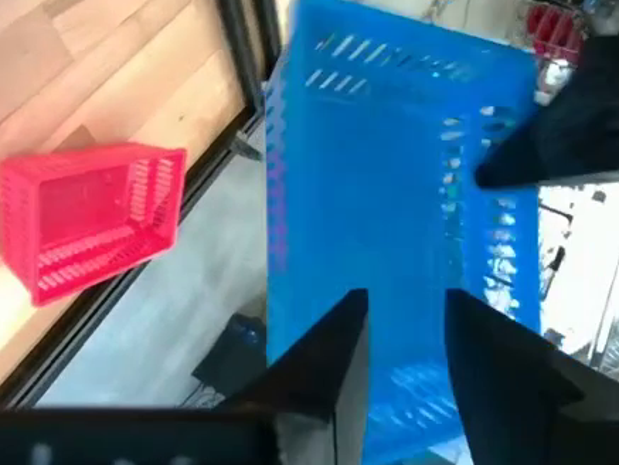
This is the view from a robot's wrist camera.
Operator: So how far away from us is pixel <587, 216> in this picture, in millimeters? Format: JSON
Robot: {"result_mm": 3452}
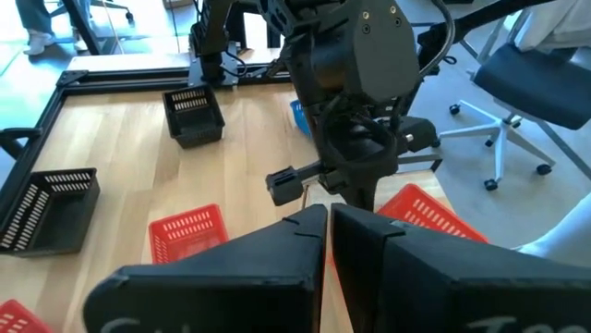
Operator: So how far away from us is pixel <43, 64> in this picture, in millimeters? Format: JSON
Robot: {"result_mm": 2196}
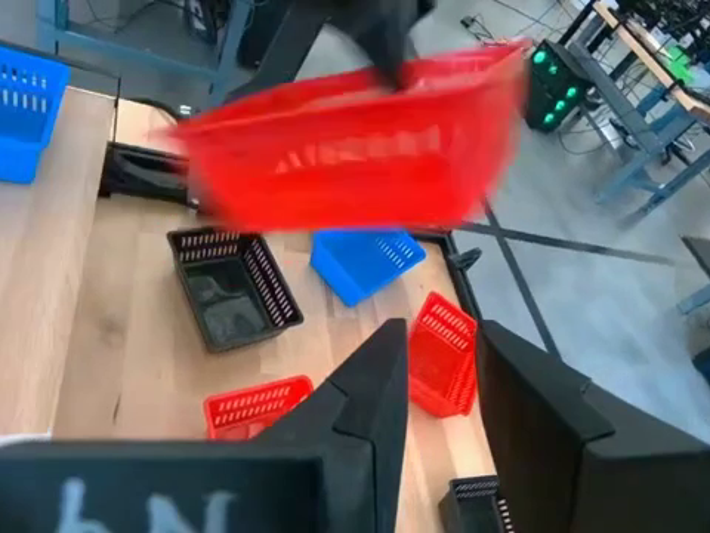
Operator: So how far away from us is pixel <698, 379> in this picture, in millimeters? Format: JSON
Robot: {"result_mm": 2340}
